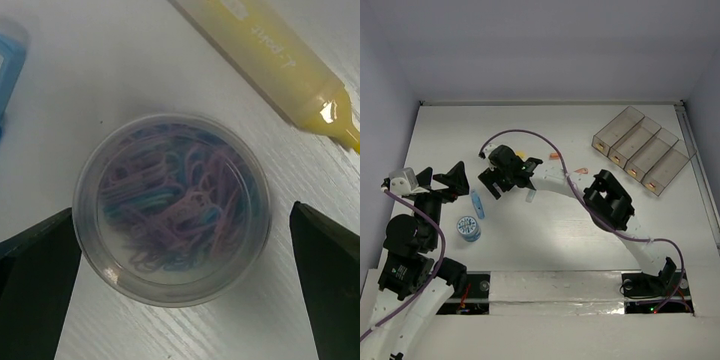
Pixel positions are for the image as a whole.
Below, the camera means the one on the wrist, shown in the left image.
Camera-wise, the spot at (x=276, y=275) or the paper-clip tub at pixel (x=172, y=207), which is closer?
The paper-clip tub at pixel (x=172, y=207)

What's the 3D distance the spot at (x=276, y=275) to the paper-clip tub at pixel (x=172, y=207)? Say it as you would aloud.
Seven centimetres

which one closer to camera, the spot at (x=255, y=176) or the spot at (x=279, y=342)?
The spot at (x=255, y=176)

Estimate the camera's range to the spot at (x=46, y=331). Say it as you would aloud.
Twelve centimetres

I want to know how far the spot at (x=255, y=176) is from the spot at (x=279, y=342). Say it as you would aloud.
Nine centimetres

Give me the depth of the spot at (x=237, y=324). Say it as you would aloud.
Eighteen centimetres

